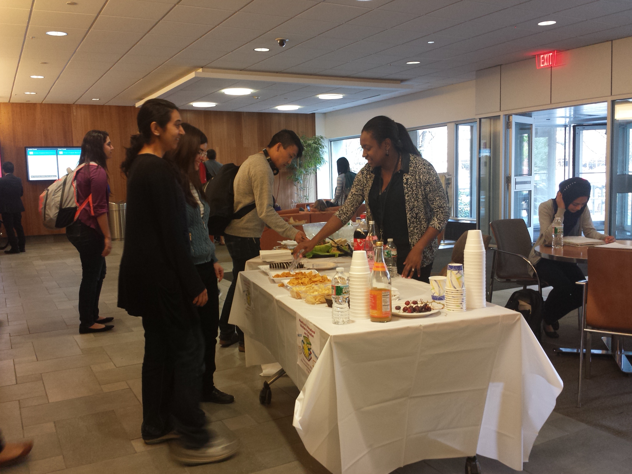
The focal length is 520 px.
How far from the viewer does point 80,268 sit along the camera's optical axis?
320 inches

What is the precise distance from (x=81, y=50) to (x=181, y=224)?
5784 millimetres

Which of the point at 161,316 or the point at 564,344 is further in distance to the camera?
the point at 564,344

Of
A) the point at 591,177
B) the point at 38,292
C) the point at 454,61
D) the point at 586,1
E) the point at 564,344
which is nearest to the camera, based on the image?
the point at 564,344

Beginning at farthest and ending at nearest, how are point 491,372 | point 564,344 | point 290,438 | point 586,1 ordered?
point 586,1 → point 564,344 → point 290,438 → point 491,372

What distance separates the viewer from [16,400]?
10.5 ft

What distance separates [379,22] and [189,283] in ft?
15.3

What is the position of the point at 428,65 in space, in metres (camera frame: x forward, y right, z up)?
(8.30, 1.78, 2.72)

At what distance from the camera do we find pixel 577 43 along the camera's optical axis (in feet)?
23.0

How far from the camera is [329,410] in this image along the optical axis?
73.9 inches

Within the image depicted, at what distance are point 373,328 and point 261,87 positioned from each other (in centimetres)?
823

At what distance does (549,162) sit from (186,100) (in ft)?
23.8

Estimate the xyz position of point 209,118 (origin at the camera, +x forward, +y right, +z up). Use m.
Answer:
(12.78, -2.62, 2.89)

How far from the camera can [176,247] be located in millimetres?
2123

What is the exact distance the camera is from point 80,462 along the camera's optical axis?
2438 millimetres

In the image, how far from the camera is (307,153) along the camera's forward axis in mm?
13578

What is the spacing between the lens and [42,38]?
242 inches

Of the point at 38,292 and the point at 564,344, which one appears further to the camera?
the point at 38,292

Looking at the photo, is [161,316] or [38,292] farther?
[38,292]

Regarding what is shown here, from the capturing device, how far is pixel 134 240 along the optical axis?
6.95 feet

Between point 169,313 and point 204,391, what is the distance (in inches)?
40.4

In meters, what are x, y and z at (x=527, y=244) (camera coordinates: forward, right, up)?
(4.73, 1.91, -0.07)

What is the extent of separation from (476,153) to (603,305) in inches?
306
